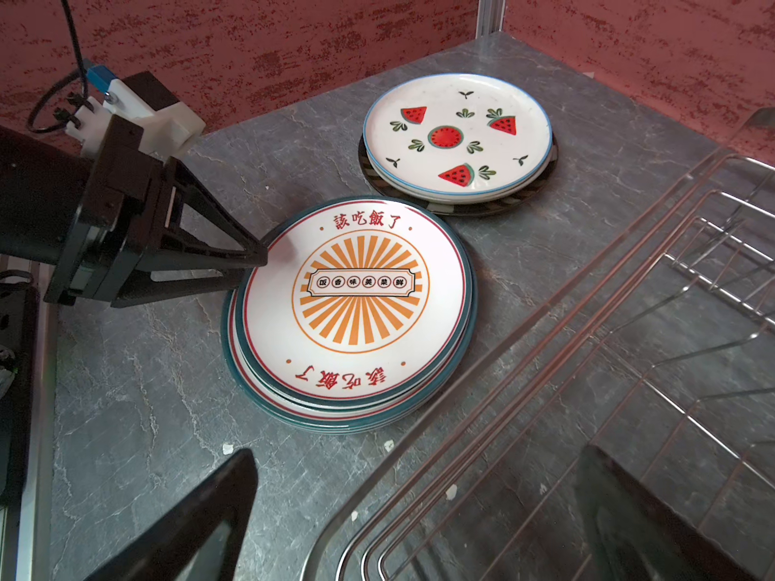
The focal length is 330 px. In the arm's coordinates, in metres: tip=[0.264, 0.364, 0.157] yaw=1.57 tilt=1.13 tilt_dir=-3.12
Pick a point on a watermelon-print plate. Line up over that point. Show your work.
Watermelon-print plate: at (455, 137)
Where the gripper would land: (421, 513)
Offset right in the picture ≈ 0.051 m
Offset up in the picture ≈ 0.331 m
Picture right, in the arm's axes = (cos(yaw), sin(yaw)) = (cos(1.57), sin(1.57)) = (0.001, 1.000)
Picture up, in the arm's axes = (-sin(yaw), cos(yaw)) = (-1.000, 0.001)
Move = offset right · picture right + offset up · picture up = 0.051 · (0.001, 1.000) + 0.331 · (-1.000, 0.001) = (-0.331, 0.051) m
New position = tip + move = (0.264, 0.364) + (-0.331, 0.051) = (-0.067, 0.415) m
Length of the move = √((-0.331)² + 0.051²) = 0.335 m
Lined up before moving (within 0.02 m)? 0.335 ≥ 0.02, so no
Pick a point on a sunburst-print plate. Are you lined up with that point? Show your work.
Sunburst-print plate: at (360, 298)
Where the gripper would land: (421, 513)
Offset right in the picture ≈ -0.044 m
Offset up in the picture ≈ 0.135 m
Picture right, in the arm's axes = (cos(yaw), sin(yaw)) = (cos(1.57), sin(1.57)) = (0.001, 1.000)
Picture up, in the arm's axes = (-sin(yaw), cos(yaw)) = (-1.000, 0.001)
Move = offset right · picture right + offset up · picture up = -0.044 · (0.001, 1.000) + 0.135 · (-1.000, 0.001) = (-0.135, -0.044) m
New position = tip + move = (0.264, 0.364) + (-0.135, -0.044) = (0.129, 0.320) m
Length of the move = √((-0.135)² + (-0.044)²) = 0.142 m
Lined up (within 0.02 m)? 0.142 ≥ 0.02, so no
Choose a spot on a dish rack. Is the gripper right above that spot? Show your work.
Dish rack: at (706, 302)
Where the gripper would land: (421, 513)
Offset right in the picture ≈ 0.248 m
Offset up in the picture ≈ 0.136 m
Picture right, in the arm's axes = (cos(yaw), sin(yaw)) = (cos(1.57), sin(1.57)) = (0.001, 1.000)
Picture up, in the arm's axes = (-sin(yaw), cos(yaw)) = (-1.000, 0.001)
Move = offset right · picture right + offset up · picture up = 0.248 · (0.001, 1.000) + 0.136 · (-1.000, 0.001) = (-0.136, 0.248) m
New position = tip + move = (0.264, 0.364) + (-0.136, 0.248) = (0.128, 0.612) m
Length of the move = √((-0.136)² + 0.248²) = 0.283 m
Lined up (within 0.02 m)? 0.283 ≥ 0.02, so no
